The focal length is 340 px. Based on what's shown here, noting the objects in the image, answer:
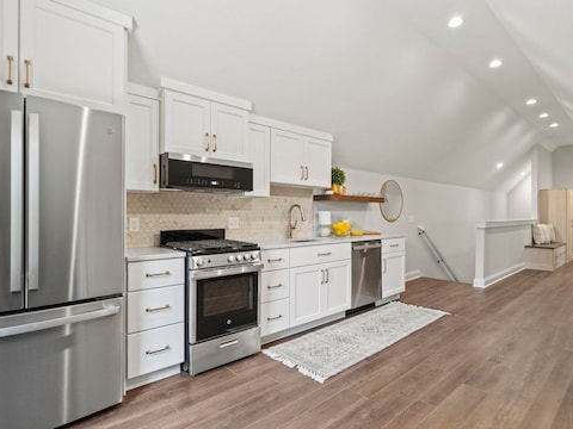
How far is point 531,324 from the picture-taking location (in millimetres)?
3532

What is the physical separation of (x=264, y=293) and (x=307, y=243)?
0.67 metres

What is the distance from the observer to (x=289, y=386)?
2.39 meters

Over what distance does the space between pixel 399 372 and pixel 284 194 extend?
2.33 m

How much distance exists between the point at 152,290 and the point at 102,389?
634mm

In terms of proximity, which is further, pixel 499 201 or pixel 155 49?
pixel 499 201

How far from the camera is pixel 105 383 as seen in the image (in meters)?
2.12

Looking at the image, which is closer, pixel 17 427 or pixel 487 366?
pixel 17 427

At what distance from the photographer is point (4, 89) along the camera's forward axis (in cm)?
188

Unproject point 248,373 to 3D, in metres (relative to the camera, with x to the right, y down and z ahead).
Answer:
(-0.27, 1.21, 2.60)

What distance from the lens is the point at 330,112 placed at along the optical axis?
13.1 feet

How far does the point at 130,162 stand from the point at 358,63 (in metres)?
2.47

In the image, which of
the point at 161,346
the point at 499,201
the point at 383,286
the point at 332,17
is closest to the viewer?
the point at 161,346

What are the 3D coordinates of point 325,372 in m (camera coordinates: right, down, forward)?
(0.30, 1.19, 2.54)

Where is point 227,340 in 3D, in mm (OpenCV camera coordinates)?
(-457, 998, 2743)

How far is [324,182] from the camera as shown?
4124mm

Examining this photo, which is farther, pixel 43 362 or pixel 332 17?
pixel 332 17

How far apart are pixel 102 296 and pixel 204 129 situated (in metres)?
1.57

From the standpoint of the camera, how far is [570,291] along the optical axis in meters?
4.99

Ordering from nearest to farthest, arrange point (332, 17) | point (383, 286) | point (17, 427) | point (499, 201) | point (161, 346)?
point (17, 427)
point (161, 346)
point (332, 17)
point (383, 286)
point (499, 201)

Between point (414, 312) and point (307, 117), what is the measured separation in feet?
8.59

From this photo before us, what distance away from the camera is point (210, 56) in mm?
2893

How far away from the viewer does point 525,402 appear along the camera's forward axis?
6.84ft
